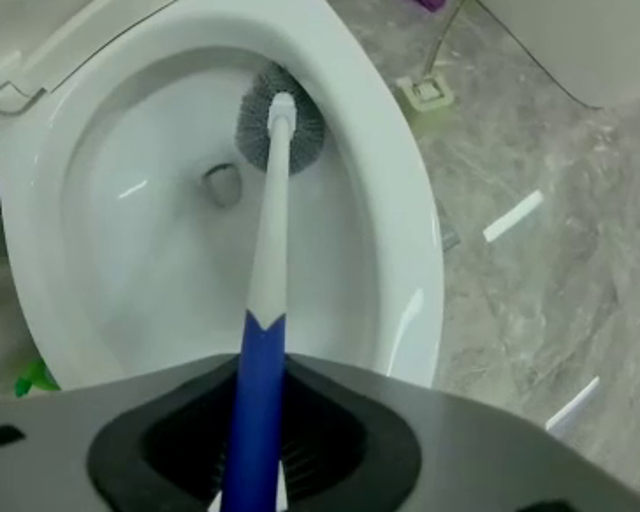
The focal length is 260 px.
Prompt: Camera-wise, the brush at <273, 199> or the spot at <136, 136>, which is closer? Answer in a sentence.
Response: In this photo, of the brush at <273, 199> and the spot at <136, 136>, the one closer to the camera is the brush at <273, 199>.

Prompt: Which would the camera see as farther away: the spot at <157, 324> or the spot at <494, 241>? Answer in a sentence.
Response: In this photo, of the spot at <157, 324> and the spot at <494, 241>, the more distant one is the spot at <494, 241>.

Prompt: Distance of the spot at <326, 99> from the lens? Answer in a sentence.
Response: In this image, the depth of the spot at <326, 99> is roughly 165 mm.

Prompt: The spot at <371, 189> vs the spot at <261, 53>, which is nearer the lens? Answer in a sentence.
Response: Looking at the spot at <371, 189> and the spot at <261, 53>, the camera sits closer to the spot at <371, 189>.

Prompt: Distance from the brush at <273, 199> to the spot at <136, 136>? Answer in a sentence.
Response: Measured in 3D, the distance from the spot at <136, 136> to the brush at <273, 199> is 292 mm.

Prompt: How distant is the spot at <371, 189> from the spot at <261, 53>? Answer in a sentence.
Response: The segment joining the spot at <261, 53> and the spot at <371, 189> has a length of 169 mm.

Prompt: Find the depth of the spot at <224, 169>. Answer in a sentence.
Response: Relative to the camera, the spot at <224, 169> sits at a depth of 416 mm.

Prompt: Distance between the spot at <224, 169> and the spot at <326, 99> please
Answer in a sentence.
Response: The spot at <224, 169> and the spot at <326, 99> sit about 305 mm from each other.

